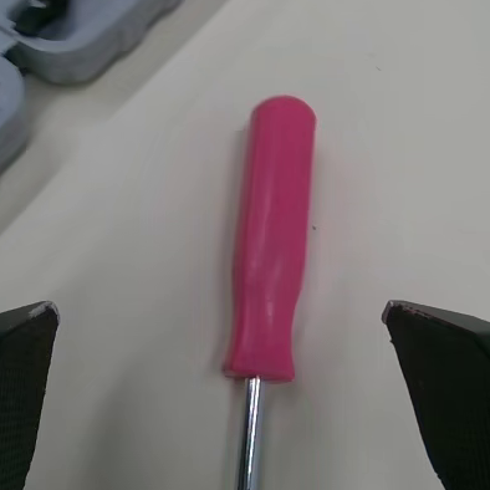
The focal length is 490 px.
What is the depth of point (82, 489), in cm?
11.7
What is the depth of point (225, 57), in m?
0.17
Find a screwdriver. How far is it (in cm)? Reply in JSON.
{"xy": [272, 284], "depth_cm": 12.7}
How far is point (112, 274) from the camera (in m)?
0.14
